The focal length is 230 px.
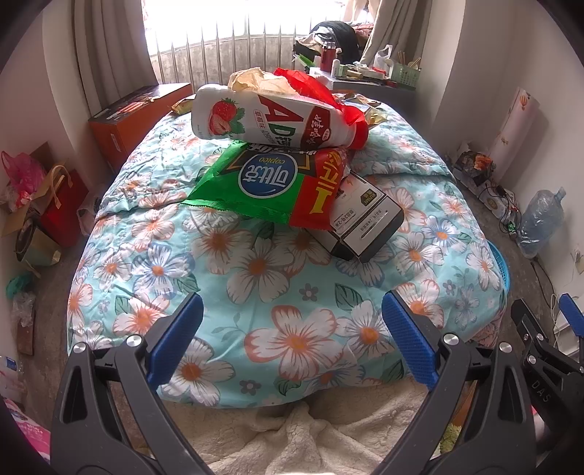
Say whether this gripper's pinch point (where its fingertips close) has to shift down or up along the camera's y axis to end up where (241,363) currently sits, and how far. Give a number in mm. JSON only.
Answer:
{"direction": "down", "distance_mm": 71}

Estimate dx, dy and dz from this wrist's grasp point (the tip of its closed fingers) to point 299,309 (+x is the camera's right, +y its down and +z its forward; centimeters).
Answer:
(0.5, 3.4, 6.0)

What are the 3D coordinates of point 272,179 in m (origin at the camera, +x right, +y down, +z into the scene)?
(-0.020, -0.049, 0.204)

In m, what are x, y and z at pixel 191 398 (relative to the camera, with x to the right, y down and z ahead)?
(-0.088, 0.142, 0.138)

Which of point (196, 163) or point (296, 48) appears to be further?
point (296, 48)

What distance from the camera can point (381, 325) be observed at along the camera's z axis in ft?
0.590

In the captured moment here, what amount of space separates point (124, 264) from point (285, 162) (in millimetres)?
214

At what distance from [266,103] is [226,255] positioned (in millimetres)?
162

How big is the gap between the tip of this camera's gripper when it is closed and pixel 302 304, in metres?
0.071

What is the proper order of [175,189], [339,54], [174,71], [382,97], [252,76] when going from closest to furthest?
1. [252,76]
2. [175,189]
3. [382,97]
4. [339,54]
5. [174,71]

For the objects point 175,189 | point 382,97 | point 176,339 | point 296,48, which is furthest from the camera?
point 296,48

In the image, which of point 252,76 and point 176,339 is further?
point 252,76

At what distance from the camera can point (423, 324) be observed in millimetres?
77

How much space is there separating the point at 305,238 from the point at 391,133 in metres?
0.296

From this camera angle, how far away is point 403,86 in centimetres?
100.9

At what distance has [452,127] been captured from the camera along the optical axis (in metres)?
1.112

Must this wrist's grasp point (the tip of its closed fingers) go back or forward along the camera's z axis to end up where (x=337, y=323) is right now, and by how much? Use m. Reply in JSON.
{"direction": "forward", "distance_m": 0.051}

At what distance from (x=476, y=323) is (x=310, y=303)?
0.204 m

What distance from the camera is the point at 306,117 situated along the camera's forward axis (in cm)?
21.3

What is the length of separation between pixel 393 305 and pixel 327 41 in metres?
1.666

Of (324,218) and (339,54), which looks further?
(339,54)

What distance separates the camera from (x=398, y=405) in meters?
0.153

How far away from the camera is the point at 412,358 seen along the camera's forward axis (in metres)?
0.071

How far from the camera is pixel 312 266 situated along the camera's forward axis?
219 millimetres

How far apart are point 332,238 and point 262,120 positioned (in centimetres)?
13.8

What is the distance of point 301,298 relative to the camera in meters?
0.198

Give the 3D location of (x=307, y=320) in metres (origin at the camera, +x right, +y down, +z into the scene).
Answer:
(0.012, 0.076, 0.183)
